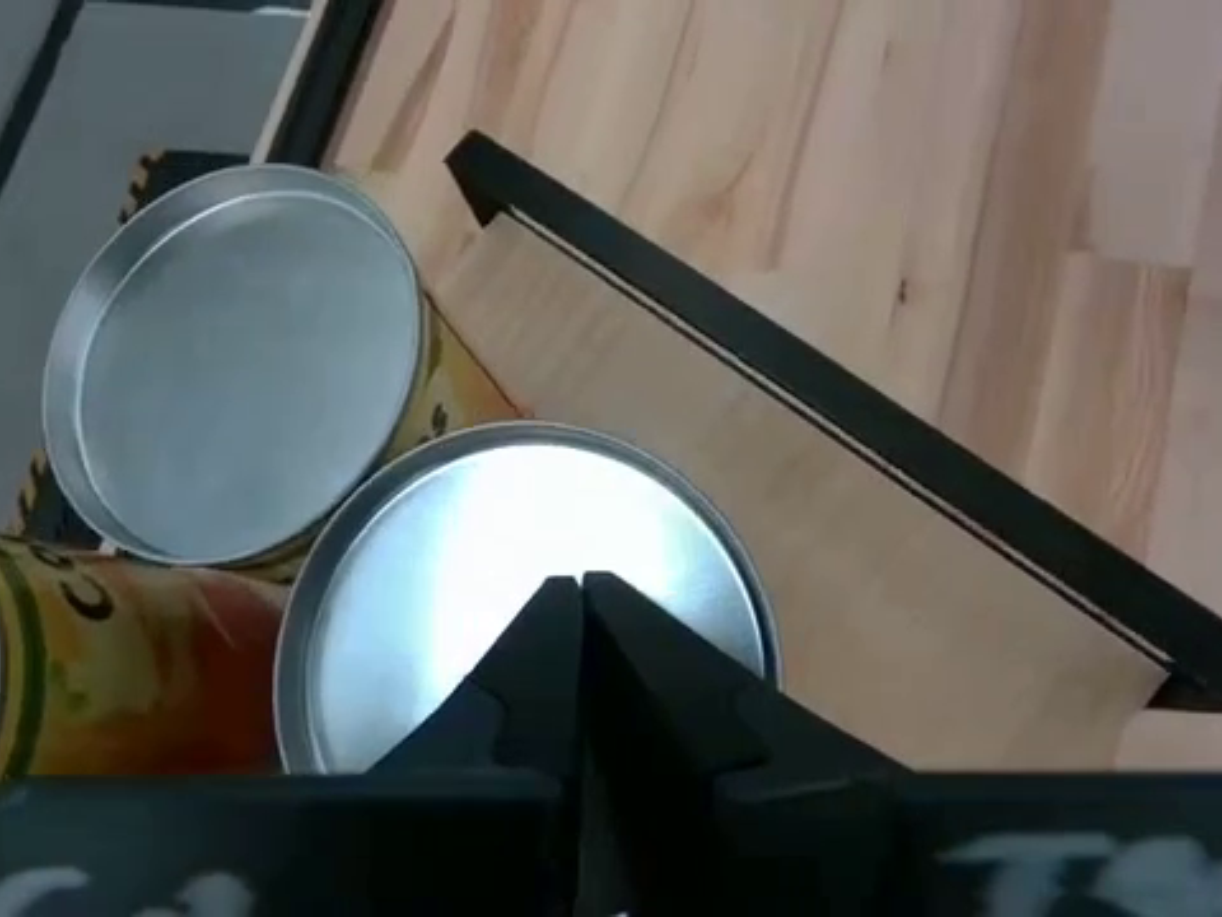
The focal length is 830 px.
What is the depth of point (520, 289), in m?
0.232
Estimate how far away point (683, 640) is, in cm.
8.3
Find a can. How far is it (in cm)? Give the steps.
Location: (258, 360)
Edges: (69, 497), (407, 257)
Size in the image = √((407 - 69)² + (497 - 257)²) = 415 px
Real size ≈ 6.7 cm
Depth = focal length × real size / size in the image = 830 × 6.7 / 415 = 13.4 cm
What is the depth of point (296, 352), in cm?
12.8
